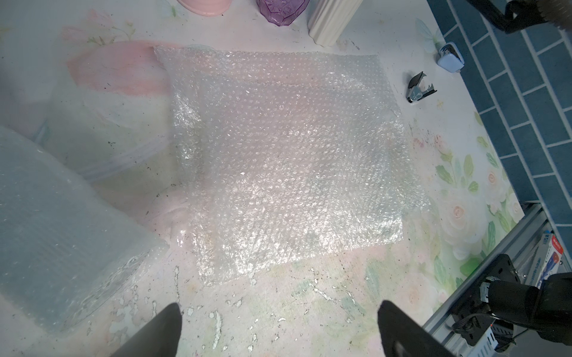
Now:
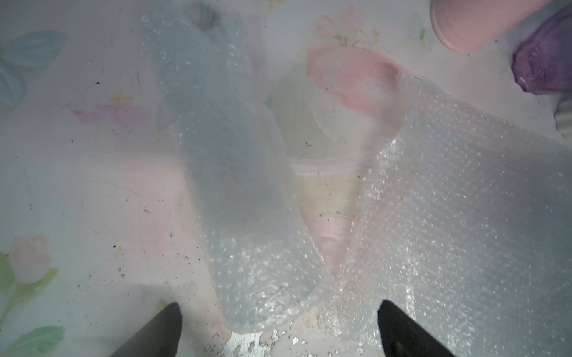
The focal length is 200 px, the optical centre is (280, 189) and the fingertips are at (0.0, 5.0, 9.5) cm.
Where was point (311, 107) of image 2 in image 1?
[97, 110]
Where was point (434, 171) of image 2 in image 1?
[231, 113]
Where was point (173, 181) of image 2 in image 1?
out of view
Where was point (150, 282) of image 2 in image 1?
out of view
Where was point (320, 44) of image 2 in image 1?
[77, 52]
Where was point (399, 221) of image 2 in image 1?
[227, 164]
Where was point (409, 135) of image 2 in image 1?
[194, 93]
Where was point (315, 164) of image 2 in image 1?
[128, 155]
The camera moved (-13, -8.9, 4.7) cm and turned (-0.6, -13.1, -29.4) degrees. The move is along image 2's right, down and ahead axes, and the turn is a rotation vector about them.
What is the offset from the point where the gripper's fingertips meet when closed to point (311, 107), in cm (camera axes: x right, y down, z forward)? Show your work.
Same point in image 1: (97, 110)
Lens distortion: small
With the camera's turn undone = (97, 110) rotated by (0.6, 13.1, 29.4) degrees = (216, 59)
Disparity in x = 216 - 311 = -95 px
Pixels from centre = 216 - 280 = -64 px
Depth = (focal length · move right - pixels from centre · move ahead) / disparity = (200 · (-13) - (-64) · 4.7) / (-95) = (-2600 - (-300.8)) / (-95) = -2299.2 / (-95) = 24.2 cm
Right of the camera ≈ 3.7 cm
Down from the camera ≈ -9.3 cm
Offset = (right, down, depth) - fingertips = (3.7, -9.3, 24.2) - (0.0, 5.0, 9.5) = (3.7, -14.3, 14.7) cm
Between the fingers? no
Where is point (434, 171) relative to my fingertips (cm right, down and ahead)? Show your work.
Same point in image 1: (231, 113)
Lens distortion: small
With the camera's turn undone = (231, 113) rotated by (0.6, 13.1, 29.4) degrees = (319, 108)
Disparity in x = 319 - 434 = -115 px
Pixels from centre = 319 - 280 = 39 px
Depth = (focal length · move right - pixels from centre · move ahead) / disparity = (200 · (-13) - 39 · 4.7) / (-115) = (-2600 - 183.3) / (-115) = -2783.3 / (-115) = 24.2 cm
Right of the camera ≈ 18.7 cm
Down from the camera ≈ -2.0 cm
Offset = (right, down, depth) - fingertips = (18.7, -2.0, 24.2) - (0.0, 5.0, 9.5) = (18.7, -7.0, 14.7) cm
Between the fingers? no
